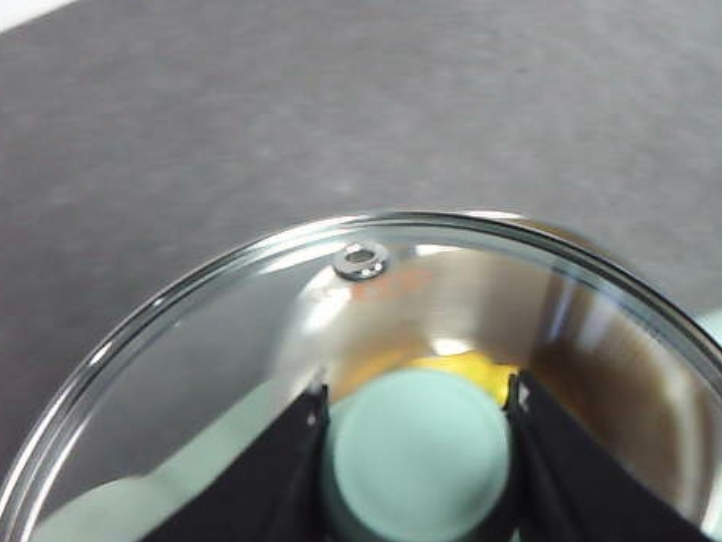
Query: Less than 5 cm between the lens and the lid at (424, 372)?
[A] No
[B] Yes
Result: A
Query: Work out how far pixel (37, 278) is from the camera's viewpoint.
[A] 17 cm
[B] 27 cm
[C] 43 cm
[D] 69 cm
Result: C
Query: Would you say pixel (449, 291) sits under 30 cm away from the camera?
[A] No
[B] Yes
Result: B
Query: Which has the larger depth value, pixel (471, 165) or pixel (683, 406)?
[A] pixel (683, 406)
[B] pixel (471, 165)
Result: B
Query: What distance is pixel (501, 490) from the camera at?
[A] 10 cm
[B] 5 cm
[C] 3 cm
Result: A
